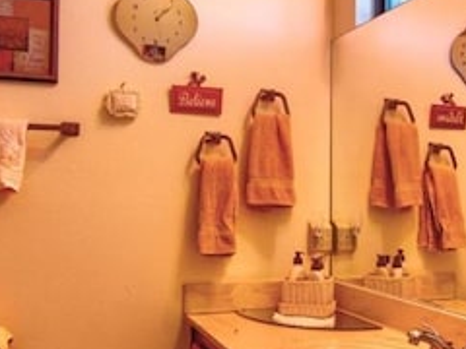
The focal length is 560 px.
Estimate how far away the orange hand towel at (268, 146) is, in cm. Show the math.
Edges: (269, 100), (268, 208)
Physical size ≈ 36.5 cm
Apparent size = √((269 - 268)² + (208 - 100)²) = 108 px
Depth = focal length × physical size / apparent size = 560 × 36.5 / 108 = 189.3 cm
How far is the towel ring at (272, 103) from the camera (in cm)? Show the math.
Edges: (249, 112), (290, 112)
Physical size ≈ 14.3 cm
Apparent size = 290 - 249 = 41 px
Depth = focal length × physical size / apparent size = 560 × 14.3 / 41 = 195.3 cm
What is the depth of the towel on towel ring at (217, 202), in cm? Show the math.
Edges: (218, 134), (216, 255)
Physical size ≈ 39.6 cm
Apparent size = √((218 - 216)² + (255 - 134)²) = 121 px
Depth = focal length × physical size / apparent size = 560 × 39.6 / 121 = 183.3 cm
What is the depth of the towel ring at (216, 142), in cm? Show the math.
Edges: (193, 154), (237, 154)
Physical size ≈ 14.6 cm
Apparent size = 237 - 193 = 44 px
Depth = focal length × physical size / apparent size = 560 × 14.6 / 44 = 185.8 cm
